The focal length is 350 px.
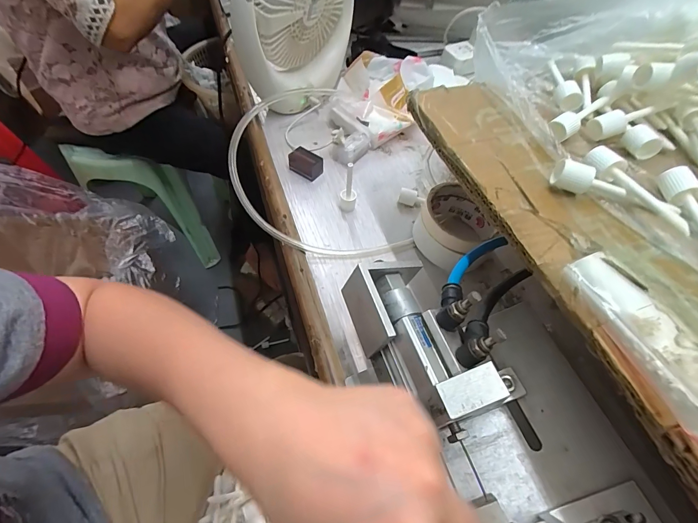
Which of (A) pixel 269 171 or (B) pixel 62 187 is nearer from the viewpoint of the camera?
(A) pixel 269 171

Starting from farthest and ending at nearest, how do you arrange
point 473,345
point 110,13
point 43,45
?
1. point 43,45
2. point 110,13
3. point 473,345

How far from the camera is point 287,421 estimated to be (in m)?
0.157

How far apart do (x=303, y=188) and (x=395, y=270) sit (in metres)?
0.209

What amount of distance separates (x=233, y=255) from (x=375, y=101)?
31.39 inches

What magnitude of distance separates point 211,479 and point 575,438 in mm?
363

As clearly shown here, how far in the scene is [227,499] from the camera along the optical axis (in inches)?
14.60

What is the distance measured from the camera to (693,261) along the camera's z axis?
0.208 m

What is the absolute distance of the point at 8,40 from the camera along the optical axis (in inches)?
42.97

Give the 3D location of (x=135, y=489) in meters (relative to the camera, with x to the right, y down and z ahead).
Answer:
(-0.212, 0.226, 0.344)

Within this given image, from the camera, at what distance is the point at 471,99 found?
1.024 ft

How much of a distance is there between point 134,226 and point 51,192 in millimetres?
258

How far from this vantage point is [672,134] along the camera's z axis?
280mm

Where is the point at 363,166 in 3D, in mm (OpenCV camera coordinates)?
(19, -127, 464)

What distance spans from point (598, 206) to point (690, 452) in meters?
0.150

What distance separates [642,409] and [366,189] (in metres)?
0.342

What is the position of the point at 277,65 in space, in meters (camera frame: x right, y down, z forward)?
(-0.100, -0.275, 0.486)

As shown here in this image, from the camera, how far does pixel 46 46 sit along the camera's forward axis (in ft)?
2.035

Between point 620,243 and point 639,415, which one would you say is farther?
point 620,243

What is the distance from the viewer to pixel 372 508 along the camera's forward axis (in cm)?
13.0

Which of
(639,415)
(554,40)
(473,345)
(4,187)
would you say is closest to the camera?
(639,415)

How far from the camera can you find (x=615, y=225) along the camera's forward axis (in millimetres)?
224
